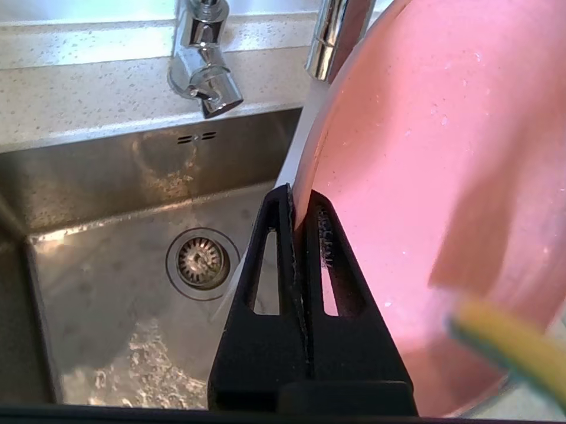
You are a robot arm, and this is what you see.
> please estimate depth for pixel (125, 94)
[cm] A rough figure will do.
43
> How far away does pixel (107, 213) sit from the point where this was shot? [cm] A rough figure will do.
56
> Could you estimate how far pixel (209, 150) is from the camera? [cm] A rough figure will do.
53
